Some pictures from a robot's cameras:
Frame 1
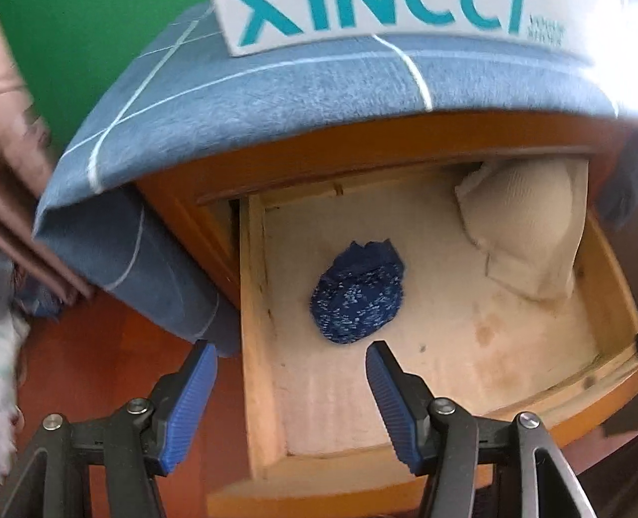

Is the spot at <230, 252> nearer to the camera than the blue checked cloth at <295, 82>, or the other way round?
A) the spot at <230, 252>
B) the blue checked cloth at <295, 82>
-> B) the blue checked cloth at <295, 82>
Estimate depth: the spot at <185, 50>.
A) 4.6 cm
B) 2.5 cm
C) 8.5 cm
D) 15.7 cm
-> D) 15.7 cm
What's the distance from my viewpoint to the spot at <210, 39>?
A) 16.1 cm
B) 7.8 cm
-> A) 16.1 cm
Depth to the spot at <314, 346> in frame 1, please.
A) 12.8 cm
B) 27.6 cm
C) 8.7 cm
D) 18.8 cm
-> B) 27.6 cm
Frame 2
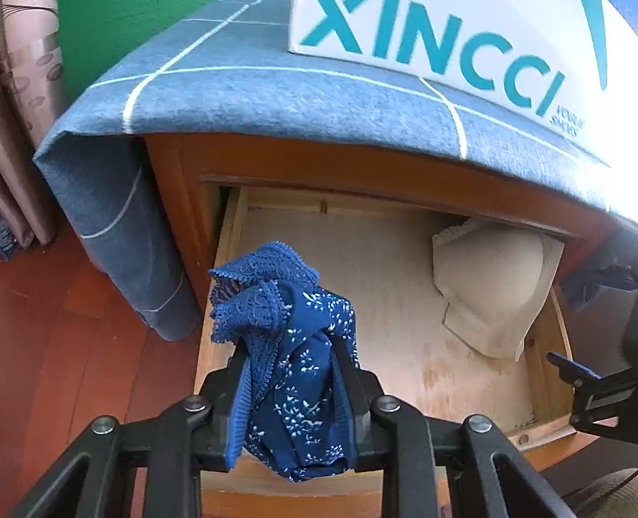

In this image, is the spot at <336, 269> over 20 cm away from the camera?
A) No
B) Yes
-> B) Yes
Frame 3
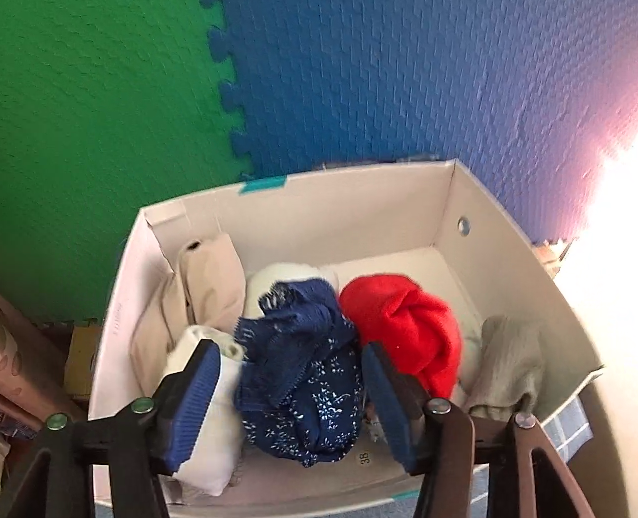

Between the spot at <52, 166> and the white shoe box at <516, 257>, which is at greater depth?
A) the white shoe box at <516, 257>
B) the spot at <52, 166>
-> B) the spot at <52, 166>
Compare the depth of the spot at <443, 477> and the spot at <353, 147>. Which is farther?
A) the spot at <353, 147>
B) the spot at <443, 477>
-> A) the spot at <353, 147>
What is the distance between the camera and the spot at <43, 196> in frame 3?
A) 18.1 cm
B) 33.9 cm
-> B) 33.9 cm
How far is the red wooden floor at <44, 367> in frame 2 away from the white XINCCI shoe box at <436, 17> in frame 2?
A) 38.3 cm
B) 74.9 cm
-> B) 74.9 cm
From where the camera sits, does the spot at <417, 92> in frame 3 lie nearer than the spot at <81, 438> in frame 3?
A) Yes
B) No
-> B) No
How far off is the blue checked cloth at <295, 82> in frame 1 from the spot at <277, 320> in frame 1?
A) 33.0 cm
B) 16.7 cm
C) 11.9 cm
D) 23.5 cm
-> D) 23.5 cm
